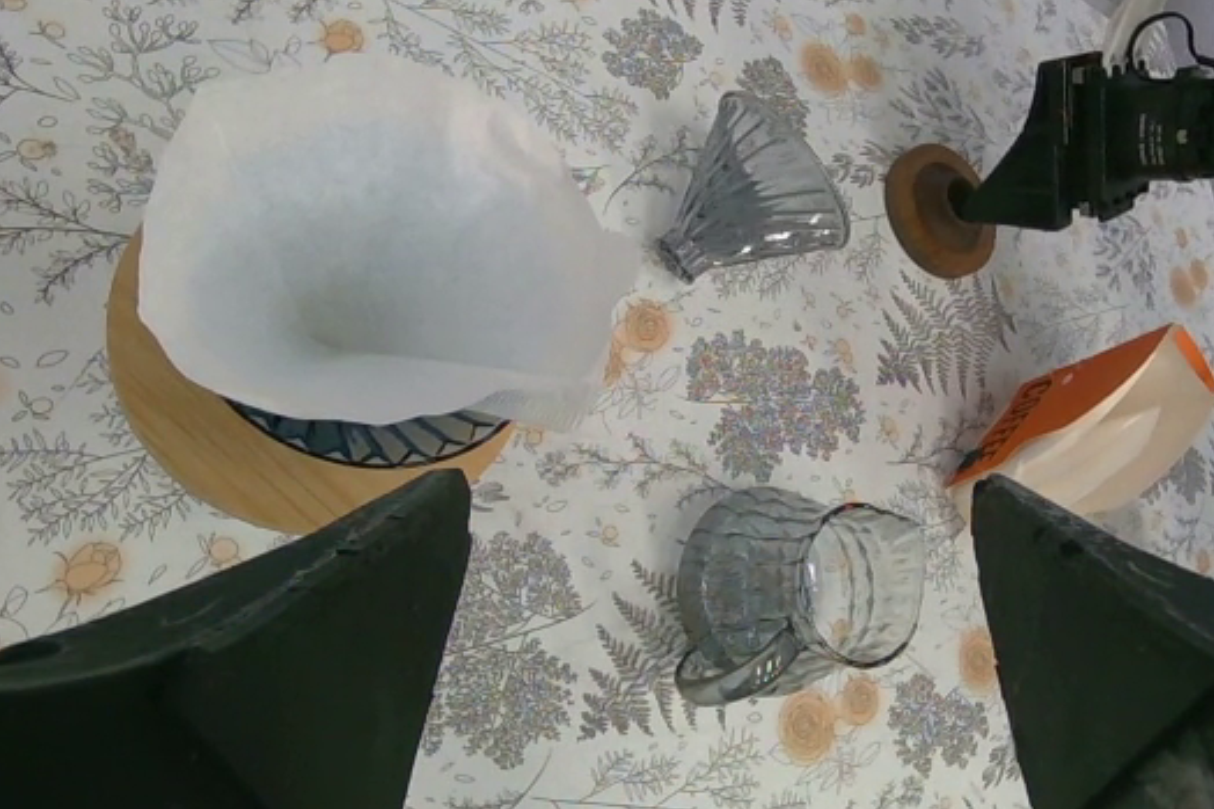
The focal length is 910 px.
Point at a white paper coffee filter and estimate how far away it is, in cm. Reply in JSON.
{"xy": [364, 242], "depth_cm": 24.9}
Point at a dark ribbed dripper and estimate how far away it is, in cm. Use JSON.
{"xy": [758, 202], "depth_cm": 50.7}
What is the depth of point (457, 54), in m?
0.47
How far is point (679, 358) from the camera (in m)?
0.51
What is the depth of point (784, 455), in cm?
53.4
